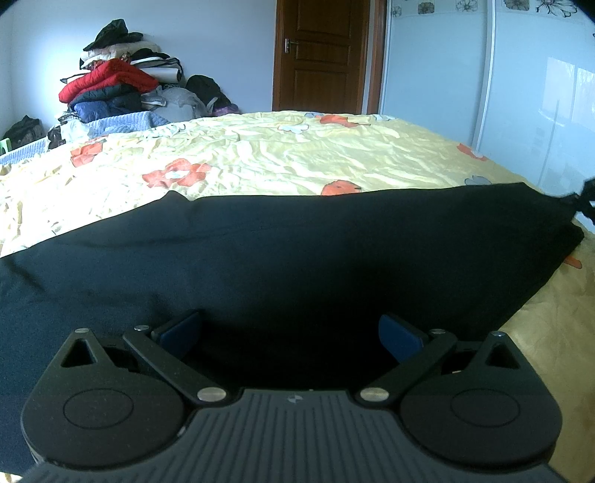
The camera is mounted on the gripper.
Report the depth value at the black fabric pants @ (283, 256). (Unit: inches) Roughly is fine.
6

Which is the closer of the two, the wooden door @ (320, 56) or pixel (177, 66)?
pixel (177, 66)

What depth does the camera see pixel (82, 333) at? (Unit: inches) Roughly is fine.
3

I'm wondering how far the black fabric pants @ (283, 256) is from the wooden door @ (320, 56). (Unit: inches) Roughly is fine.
100

